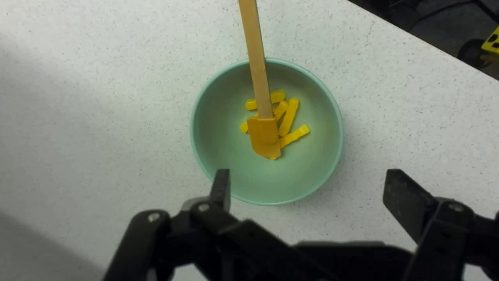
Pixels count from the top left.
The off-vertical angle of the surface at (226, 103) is 32 deg.
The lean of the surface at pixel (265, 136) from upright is 62 deg.
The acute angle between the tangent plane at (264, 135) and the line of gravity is 62 deg.
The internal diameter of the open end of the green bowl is 158 millimetres.
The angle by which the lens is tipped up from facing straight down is 21 deg.
